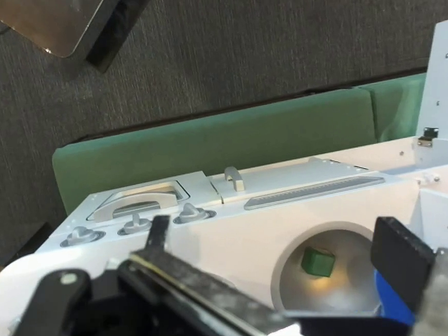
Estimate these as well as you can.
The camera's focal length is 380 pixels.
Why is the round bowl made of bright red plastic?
The round bowl is not bright red; it is grey.
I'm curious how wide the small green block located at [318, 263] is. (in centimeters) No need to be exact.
4 centimetres
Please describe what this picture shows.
The picture shows a toy-like white kitchen unit with knobs, an oven-like door and a round grey basin holding a green block, with a green padded surface and a dark floor beyond and dark gripper parts in the foreground.
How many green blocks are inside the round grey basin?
One green block.
